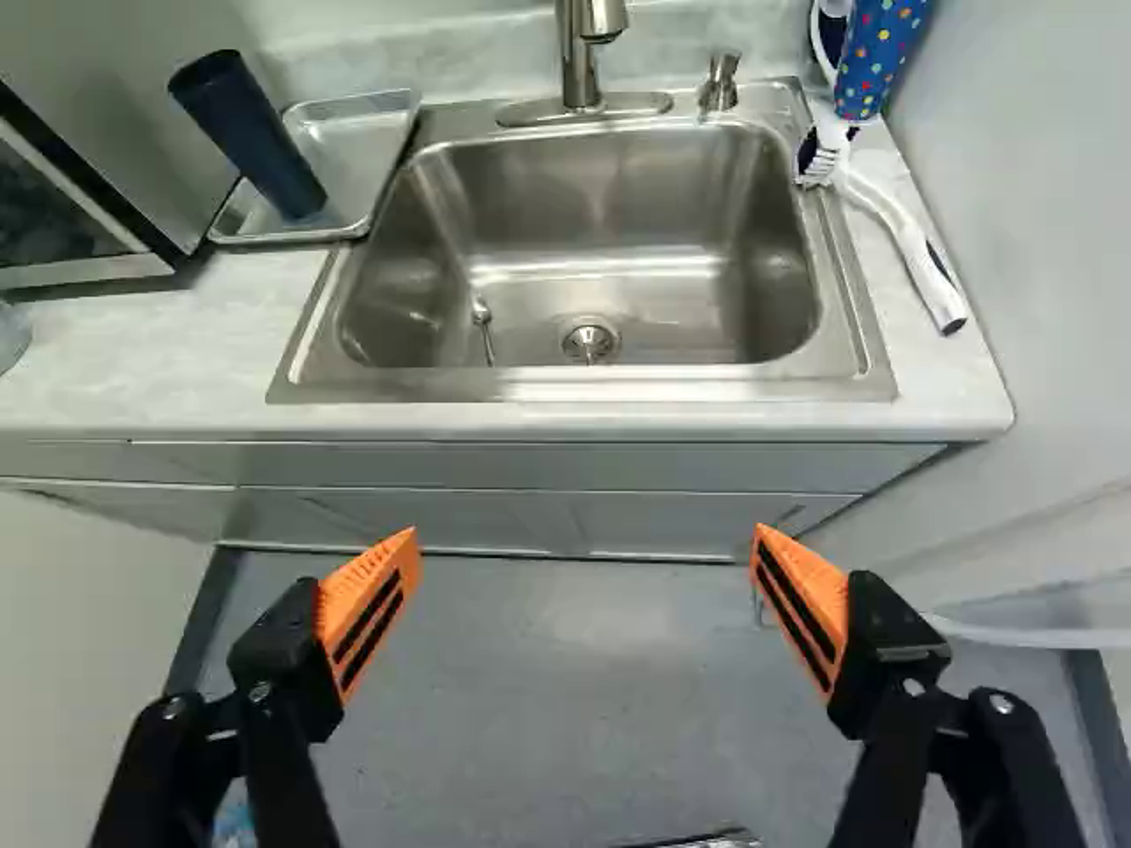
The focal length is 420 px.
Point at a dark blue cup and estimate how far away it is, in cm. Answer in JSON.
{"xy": [248, 133], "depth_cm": 47.9}
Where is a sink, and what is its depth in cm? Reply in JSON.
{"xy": [603, 212], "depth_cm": 70.6}
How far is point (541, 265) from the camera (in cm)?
76.6
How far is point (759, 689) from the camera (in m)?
1.047
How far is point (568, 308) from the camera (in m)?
0.748
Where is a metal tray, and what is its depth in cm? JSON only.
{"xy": [384, 159], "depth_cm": 62.2}
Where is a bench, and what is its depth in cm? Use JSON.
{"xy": [159, 363], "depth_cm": 50.0}
